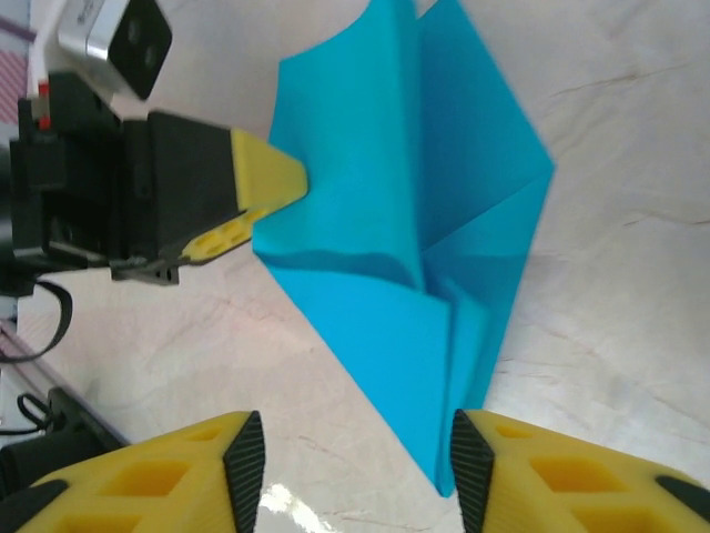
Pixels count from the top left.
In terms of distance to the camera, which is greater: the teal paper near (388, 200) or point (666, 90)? teal paper near (388, 200)
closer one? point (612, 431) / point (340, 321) point (612, 431)
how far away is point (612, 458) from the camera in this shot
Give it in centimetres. 6.7
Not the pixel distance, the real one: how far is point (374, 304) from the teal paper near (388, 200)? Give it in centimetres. 4.7
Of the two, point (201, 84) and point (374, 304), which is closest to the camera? point (374, 304)
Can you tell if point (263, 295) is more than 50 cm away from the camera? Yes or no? no
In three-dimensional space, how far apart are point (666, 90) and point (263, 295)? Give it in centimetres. 21.0
